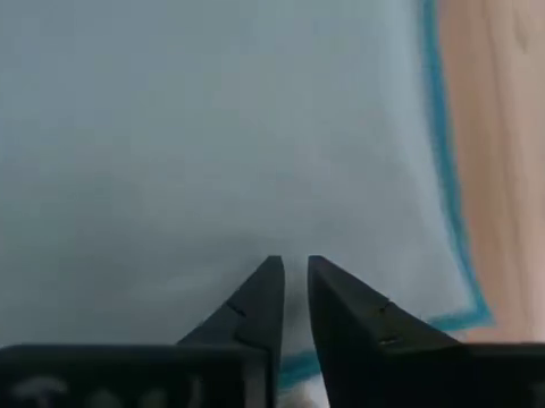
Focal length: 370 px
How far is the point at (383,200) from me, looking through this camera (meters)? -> 0.132 m.
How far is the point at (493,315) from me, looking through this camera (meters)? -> 0.151 m.
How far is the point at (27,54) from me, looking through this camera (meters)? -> 0.093 m.
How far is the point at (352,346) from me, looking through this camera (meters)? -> 0.071 m.
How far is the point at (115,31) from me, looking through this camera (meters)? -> 0.101 m.
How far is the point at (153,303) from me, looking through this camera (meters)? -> 0.104 m.
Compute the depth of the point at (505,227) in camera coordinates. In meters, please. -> 0.153 m.
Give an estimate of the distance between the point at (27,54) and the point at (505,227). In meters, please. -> 0.177 m.
